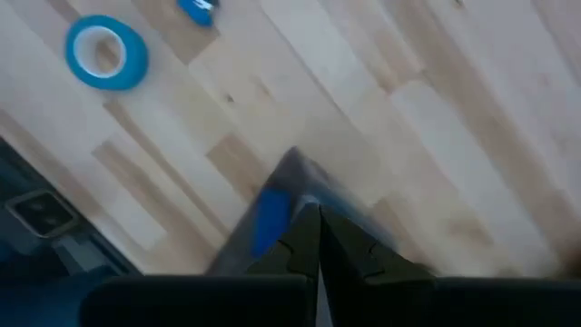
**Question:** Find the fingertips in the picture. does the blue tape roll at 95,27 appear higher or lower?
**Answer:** Higher.

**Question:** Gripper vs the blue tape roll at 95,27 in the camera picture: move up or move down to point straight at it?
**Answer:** Up.

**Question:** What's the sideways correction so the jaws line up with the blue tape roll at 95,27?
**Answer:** Left: 7.0 inches.

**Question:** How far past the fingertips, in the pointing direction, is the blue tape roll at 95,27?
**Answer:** Approx. 7.1 inches.

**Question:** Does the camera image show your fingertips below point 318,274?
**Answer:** No.

